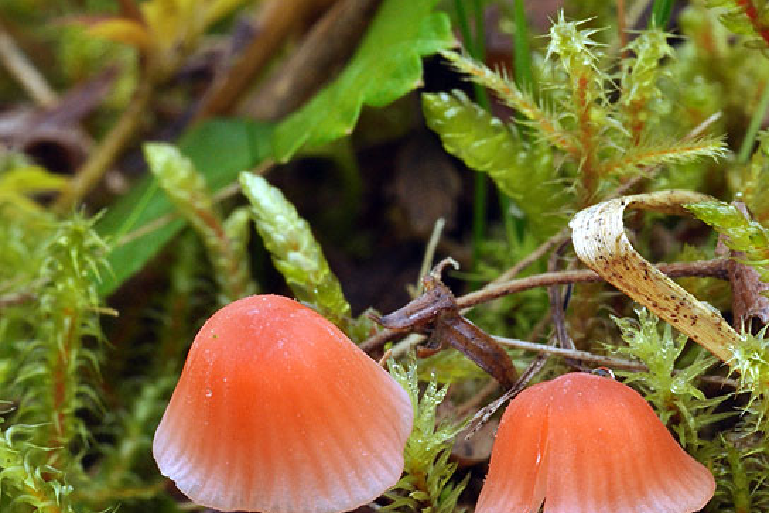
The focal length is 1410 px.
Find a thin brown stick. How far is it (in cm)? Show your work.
Location: (550, 281)
Opposite edges: (361, 346), (725, 259)
Apparent size = √((725 − 361)² + (346 − 259)²) = 374 px
Real size ≈ 1.9 cm
Depth = focal length × real size ÷ apparent size = 1410 × 1.9 ÷ 374 = 7.2 cm
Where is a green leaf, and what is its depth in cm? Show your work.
Location: (156, 208)
Opposite edges: (98, 289), (255, 122)
Apparent size = √((255 − 98)² + (289 − 122)²) = 229 px
Real size ≈ 1.5 cm
Depth = focal length × real size ÷ apparent size = 1410 × 1.5 ÷ 229 = 9.2 cm
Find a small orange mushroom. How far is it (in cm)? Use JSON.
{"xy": [587, 500], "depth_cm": 6.0}
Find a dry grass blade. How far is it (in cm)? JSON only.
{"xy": [643, 274], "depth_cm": 6.6}
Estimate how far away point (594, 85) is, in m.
0.071
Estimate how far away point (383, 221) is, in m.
0.102
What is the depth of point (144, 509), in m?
0.086
